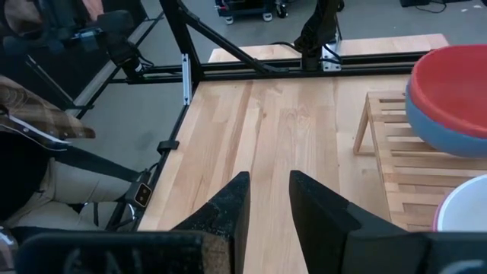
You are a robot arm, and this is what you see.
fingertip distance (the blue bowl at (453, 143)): 291 mm
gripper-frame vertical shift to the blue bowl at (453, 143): 49 mm down
